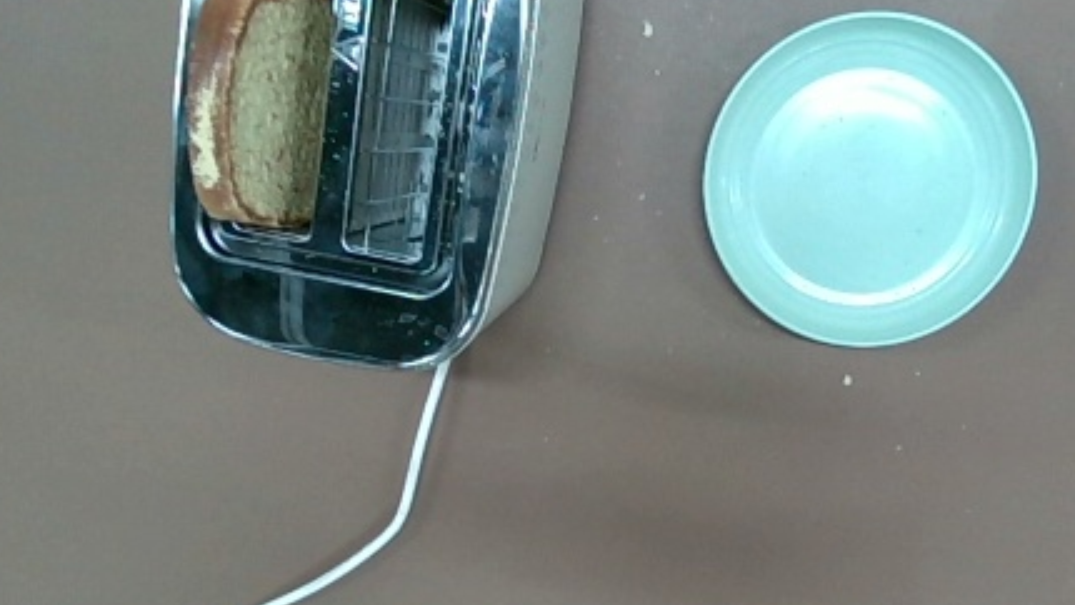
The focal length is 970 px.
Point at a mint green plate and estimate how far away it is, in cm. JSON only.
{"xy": [873, 148], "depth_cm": 59.2}
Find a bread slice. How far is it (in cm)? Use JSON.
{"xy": [261, 38], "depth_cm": 39.7}
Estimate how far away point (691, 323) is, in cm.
63.0
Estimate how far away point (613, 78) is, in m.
0.595
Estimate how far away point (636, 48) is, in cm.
59.0
